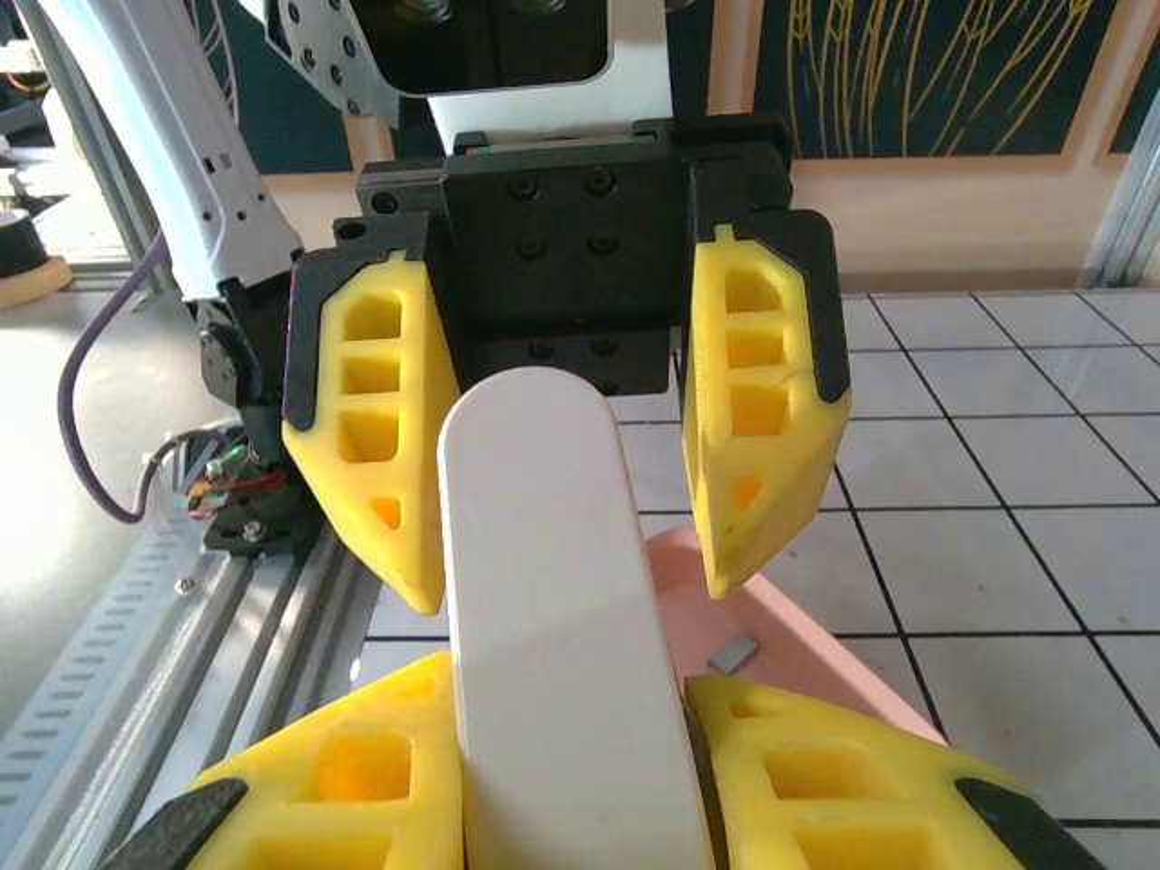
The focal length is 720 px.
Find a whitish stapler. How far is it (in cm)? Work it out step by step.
Position in the image: (562, 617)
Endpoints: (451, 633), (658, 615)
Size in pixels = sqrt((658 - 451)^2 + (633 - 615)^2) = 208 px
Actual size: about 2.2 cm
Distance = focal length * actual size / size in pixels = 720 * 2.2 / 208 = 7.6 cm
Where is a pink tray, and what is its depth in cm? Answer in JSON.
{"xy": [852, 662], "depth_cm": 33.1}
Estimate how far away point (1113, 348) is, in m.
0.61
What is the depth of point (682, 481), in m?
0.50
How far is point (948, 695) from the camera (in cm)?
36.1
